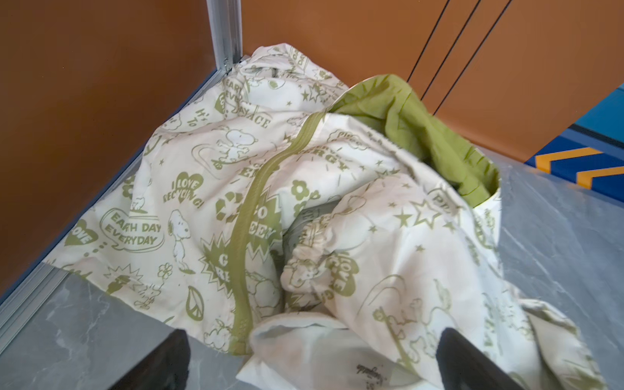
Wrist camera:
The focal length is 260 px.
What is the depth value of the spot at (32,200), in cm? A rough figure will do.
27 cm

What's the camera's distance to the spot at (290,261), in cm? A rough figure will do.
20 cm

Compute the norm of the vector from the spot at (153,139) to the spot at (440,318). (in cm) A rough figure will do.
33 cm

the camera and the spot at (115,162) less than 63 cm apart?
Yes

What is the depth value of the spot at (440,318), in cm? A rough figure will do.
17 cm

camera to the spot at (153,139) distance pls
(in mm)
300 mm

